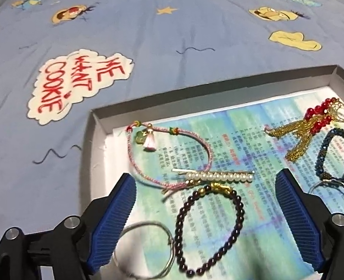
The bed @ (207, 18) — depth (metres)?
0.402m.
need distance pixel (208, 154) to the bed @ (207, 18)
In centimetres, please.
32.1cm.
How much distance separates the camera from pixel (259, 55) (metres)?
0.305m.
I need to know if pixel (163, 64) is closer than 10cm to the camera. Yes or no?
No.
